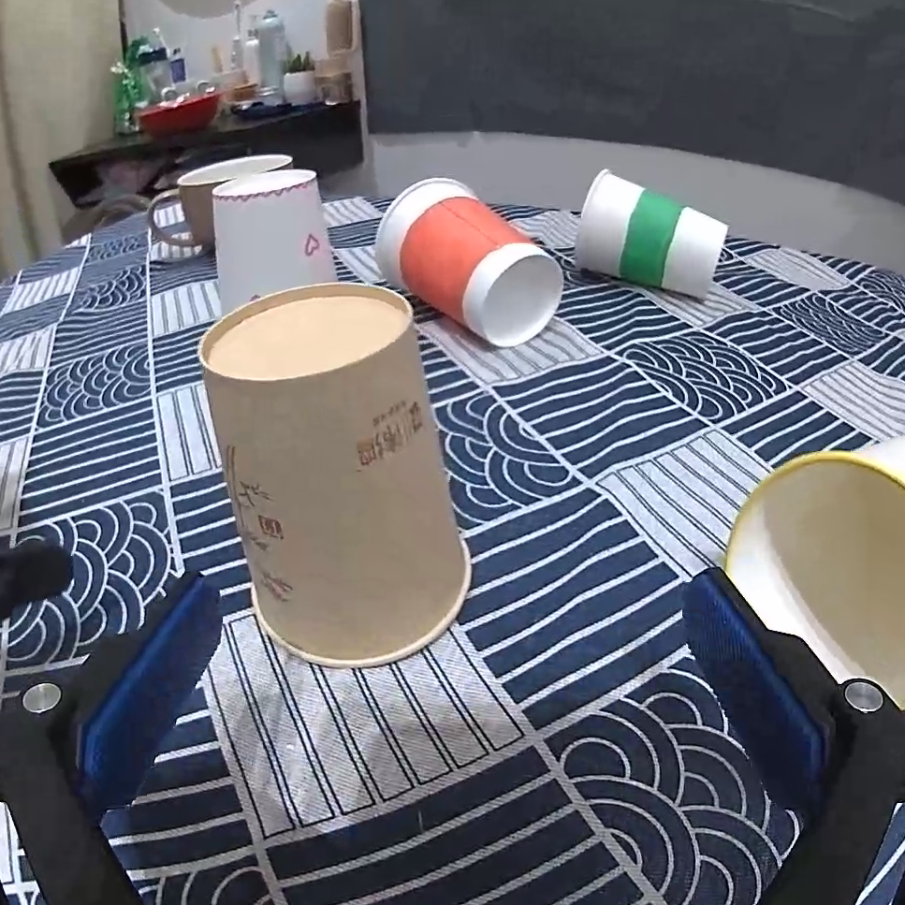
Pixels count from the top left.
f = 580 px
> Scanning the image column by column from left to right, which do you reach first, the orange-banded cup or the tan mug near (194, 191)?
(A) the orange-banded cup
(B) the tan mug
B
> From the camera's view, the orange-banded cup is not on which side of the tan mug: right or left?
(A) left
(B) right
A
